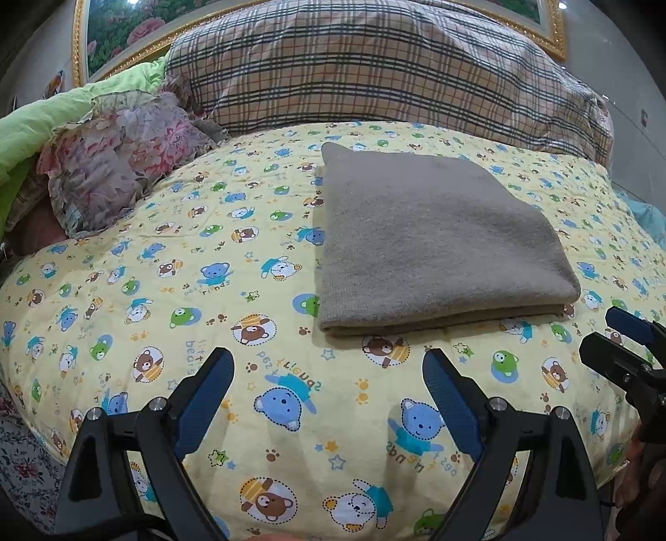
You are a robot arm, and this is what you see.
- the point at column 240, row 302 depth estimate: 20 cm.
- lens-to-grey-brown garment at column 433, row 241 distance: 18 cm.
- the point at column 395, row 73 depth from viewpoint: 43 cm.
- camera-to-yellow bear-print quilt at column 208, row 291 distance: 21 cm.
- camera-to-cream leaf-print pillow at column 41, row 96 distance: Not in view.
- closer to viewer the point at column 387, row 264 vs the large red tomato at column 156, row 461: Not found.
